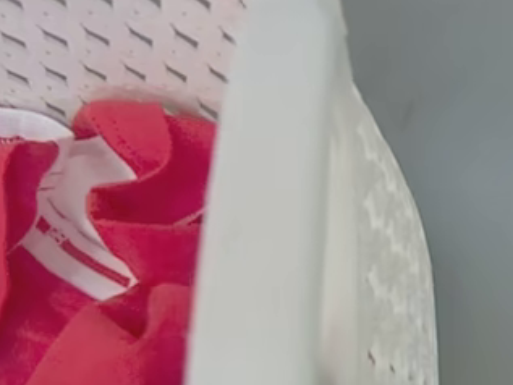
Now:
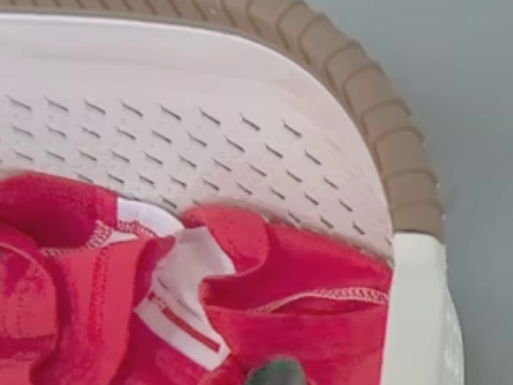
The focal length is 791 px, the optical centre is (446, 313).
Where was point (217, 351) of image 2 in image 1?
[124, 285]
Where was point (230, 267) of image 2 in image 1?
[128, 175]
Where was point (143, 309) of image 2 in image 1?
[32, 243]
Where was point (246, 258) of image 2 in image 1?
[146, 161]
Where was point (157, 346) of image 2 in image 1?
[53, 287]
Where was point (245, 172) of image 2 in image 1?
[119, 38]
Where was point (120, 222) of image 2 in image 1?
out of view
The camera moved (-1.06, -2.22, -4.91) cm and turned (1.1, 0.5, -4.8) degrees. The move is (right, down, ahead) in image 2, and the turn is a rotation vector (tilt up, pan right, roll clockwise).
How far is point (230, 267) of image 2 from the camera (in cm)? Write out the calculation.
Match in image 1: (128, 175)
Lens distortion: small
With the camera's turn undone = (128, 175) rotated by (-1.1, -0.5, 4.8) degrees = (133, 164)
Shift in y = 164 − 267 = -103 px
Pixels from centre = 164 − 313 = -149 px
Depth = (focal length × move down − pixels from centre × move ahead) / shift = (791 × (-2.22) − (-149) × (-4.91)) / (-103) = (-1756.02 − 731.59) / (-103) = -2487.61 / (-103) = 24.2 cm
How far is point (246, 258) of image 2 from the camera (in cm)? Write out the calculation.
Match in image 1: (146, 161)
Lens distortion: small
With the camera's turn undone = (146, 161) rotated by (-1.1, -0.5, 4.8) degrees = (152, 151)
Shift in y = 151 − 258 = -107 px
Pixels from centre = 151 − 313 = -162 px
Depth = (focal length × move down − pixels from centre × move ahead) / shift = (791 × (-2.22) − (-162) × (-4.91)) / (-107) = (-1756.02 − 795.42) / (-107) = -2551.44 / (-107) = 23.8 cm
